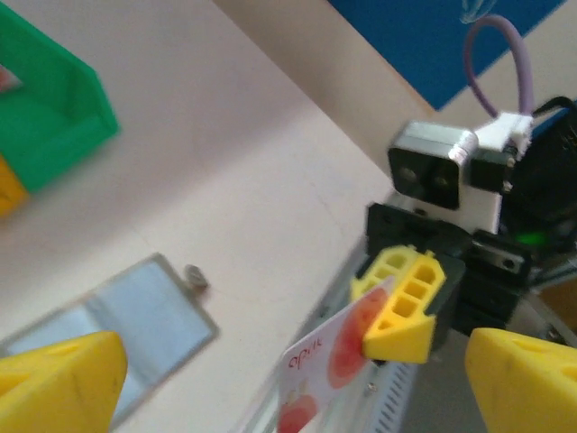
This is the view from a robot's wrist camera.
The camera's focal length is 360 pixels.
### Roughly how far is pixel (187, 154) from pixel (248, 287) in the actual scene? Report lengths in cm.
That's roughly 18.9cm.

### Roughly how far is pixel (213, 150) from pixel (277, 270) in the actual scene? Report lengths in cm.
That's roughly 18.6cm.

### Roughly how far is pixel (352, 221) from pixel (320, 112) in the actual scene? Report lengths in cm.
That's roughly 23.9cm.

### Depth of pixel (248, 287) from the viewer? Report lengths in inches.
About 15.9in from the camera.

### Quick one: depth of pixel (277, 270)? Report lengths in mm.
The camera is 437mm from pixel (277, 270).

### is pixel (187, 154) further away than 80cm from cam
No.

